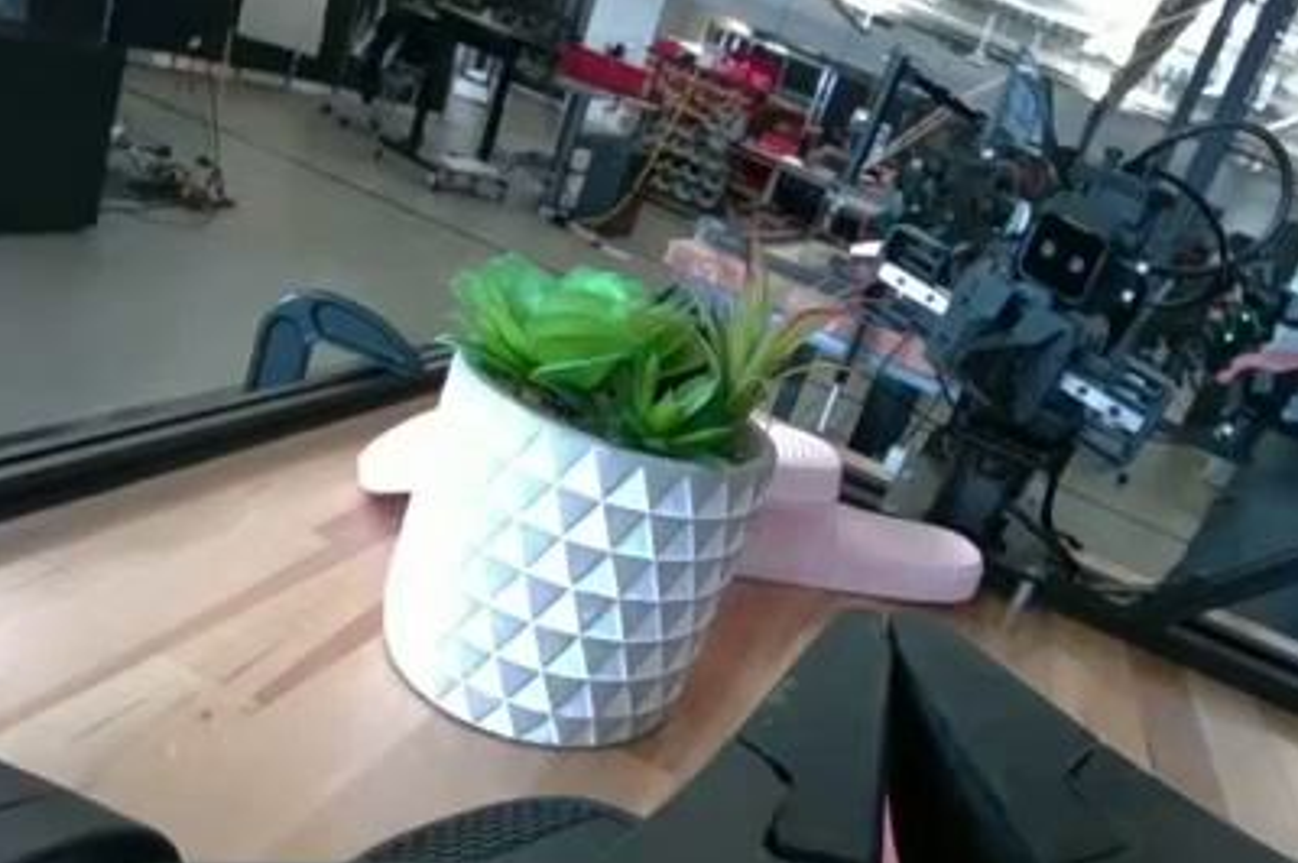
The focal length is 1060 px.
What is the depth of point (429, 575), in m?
0.388
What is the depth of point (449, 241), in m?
4.575
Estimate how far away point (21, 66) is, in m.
2.811
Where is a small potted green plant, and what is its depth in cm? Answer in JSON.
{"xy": [592, 491], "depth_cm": 36.1}
